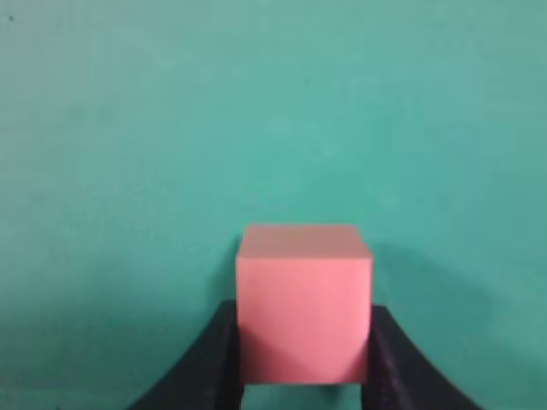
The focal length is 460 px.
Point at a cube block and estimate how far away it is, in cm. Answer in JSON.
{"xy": [304, 275], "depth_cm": 11.0}
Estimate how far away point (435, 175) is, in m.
0.145
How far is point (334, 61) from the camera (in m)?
0.143
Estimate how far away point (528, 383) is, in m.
0.149
